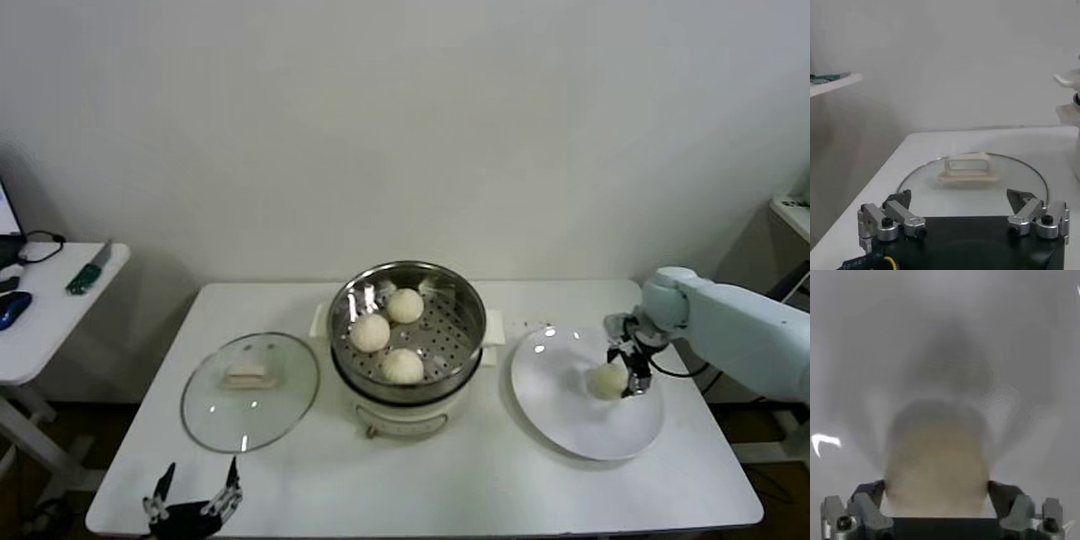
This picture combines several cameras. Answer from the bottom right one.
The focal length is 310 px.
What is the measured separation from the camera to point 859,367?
0.743 feet

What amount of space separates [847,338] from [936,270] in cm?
8.1

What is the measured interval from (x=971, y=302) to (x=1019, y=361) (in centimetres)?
5.8

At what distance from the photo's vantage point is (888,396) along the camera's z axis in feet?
0.764

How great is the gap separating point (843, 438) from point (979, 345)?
0.125 meters

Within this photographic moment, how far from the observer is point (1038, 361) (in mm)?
254

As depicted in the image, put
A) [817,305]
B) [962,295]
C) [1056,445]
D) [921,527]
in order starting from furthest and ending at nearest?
[1056,445], [962,295], [817,305], [921,527]

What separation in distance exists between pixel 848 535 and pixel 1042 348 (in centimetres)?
19.6

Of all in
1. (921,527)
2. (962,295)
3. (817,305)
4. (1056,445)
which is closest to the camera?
(921,527)

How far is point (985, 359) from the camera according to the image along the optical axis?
9.67 inches

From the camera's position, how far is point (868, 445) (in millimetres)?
233

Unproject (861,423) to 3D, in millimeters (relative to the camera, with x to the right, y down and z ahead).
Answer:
(-63, 14, 230)

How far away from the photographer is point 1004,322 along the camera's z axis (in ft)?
0.802

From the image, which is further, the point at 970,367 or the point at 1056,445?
the point at 1056,445

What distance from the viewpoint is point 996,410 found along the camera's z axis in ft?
0.828

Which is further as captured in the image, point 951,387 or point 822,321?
point 951,387

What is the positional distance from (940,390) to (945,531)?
116 millimetres

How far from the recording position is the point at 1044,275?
0.784 ft

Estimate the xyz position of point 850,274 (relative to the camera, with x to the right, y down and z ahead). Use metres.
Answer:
(-0.067, -0.092, 0.217)

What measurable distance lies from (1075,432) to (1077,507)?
0.069 meters

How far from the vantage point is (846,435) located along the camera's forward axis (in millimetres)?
229

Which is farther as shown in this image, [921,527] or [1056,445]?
[1056,445]

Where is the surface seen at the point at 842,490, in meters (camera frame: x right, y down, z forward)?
(-0.079, 0.065, 0.230)
